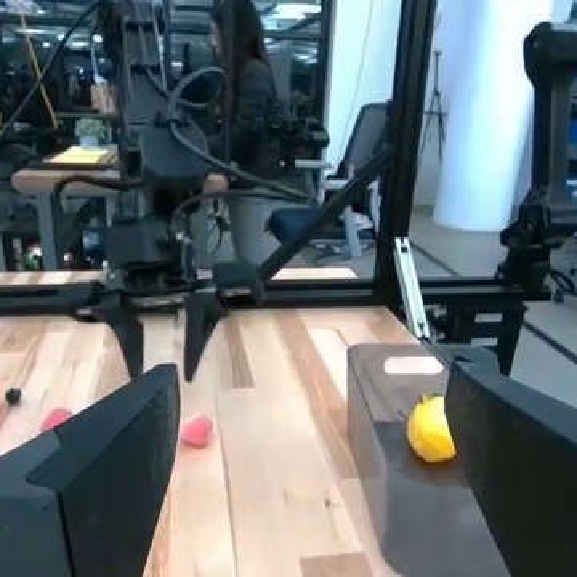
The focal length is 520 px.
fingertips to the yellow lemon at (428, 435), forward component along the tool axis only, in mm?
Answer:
270 millimeters
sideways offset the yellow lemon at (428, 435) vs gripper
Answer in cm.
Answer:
right: 13 centimeters
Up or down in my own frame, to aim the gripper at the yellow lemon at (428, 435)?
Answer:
down
